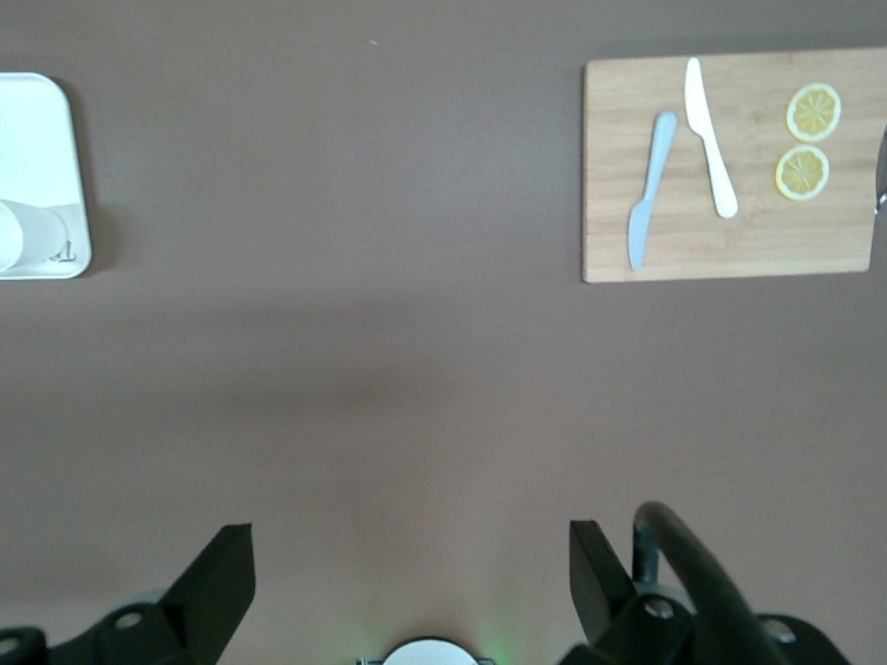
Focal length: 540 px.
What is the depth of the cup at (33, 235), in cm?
59.9
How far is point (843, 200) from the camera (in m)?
0.60
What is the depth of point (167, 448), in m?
0.67
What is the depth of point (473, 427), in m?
0.67
